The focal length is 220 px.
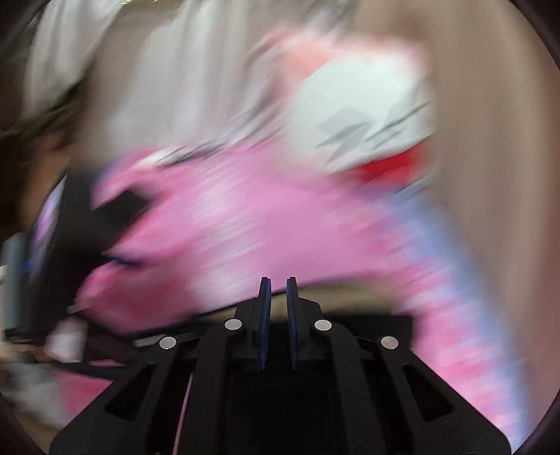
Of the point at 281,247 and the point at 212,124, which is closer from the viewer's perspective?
the point at 281,247

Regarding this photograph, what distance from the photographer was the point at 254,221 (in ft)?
1.12

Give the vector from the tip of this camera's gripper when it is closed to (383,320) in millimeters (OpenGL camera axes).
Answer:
(101, -55, -49)

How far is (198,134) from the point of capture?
18.39 inches

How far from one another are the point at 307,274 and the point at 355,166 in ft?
0.76

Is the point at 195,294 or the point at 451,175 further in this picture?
the point at 451,175

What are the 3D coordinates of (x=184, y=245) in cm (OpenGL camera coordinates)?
(-13.5, -2.7, -28.7)

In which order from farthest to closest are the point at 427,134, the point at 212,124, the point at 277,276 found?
the point at 212,124, the point at 427,134, the point at 277,276

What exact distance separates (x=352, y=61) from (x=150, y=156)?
0.50 m

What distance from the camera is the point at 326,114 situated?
1.149 ft

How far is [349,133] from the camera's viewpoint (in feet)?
1.15

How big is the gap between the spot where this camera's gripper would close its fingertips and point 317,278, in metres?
0.17

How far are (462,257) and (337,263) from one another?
0.33 metres

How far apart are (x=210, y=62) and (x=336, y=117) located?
0.967 feet

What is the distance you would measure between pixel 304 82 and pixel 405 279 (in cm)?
39.7

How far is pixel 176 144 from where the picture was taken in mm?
472

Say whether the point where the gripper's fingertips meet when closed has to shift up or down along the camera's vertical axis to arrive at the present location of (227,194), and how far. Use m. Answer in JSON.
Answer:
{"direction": "up", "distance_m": 0.094}

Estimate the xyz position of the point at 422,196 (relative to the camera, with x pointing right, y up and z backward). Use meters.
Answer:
(0.330, 0.070, -0.412)

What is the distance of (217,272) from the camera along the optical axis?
26.5 centimetres

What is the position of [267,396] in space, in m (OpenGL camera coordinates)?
(-0.009, -0.149, -0.146)

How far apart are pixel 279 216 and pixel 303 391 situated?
26.7 cm

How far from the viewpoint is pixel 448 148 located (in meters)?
0.33

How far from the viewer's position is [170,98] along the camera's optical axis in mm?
388

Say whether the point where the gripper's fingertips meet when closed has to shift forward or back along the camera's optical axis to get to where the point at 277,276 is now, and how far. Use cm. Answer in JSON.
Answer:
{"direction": "forward", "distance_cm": 14.8}

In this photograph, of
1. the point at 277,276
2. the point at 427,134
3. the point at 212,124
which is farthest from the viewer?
the point at 212,124

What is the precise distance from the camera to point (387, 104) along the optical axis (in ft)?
1.02

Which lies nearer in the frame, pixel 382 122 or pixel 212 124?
pixel 382 122
